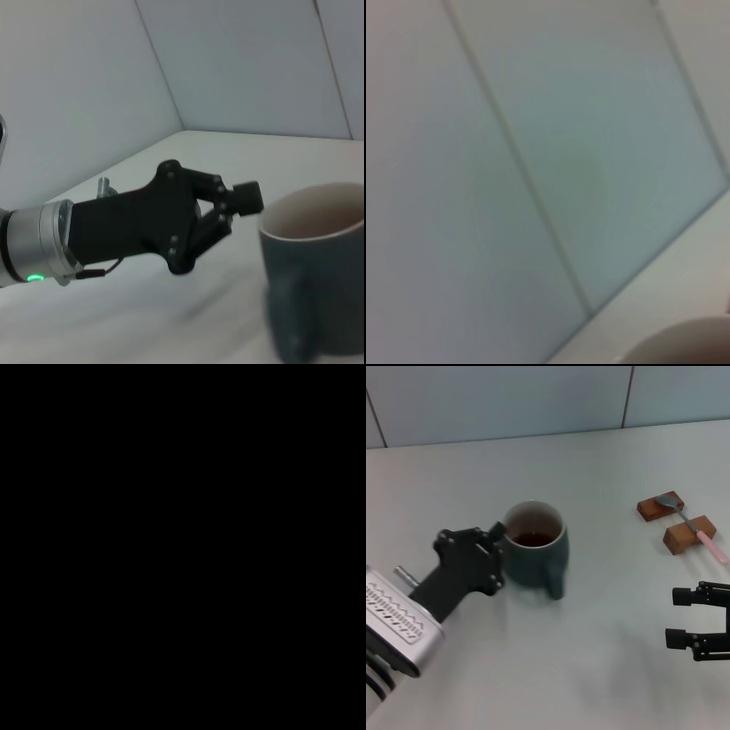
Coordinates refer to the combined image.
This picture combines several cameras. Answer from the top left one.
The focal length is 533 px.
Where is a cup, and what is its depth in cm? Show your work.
Location: (336, 287)
Edge pixels: (325, 183), (345, 355)
Span in the image = sqrt((345 - 325)^2 + (355 - 183)^2) = 173 px
Real span ≈ 11.2 cm
Distance from the camera = focal length * real span / span in the image = 533 * 11.2 / 173 = 34.5 cm
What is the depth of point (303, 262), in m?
0.33
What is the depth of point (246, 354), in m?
0.38
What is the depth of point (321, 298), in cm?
32.9
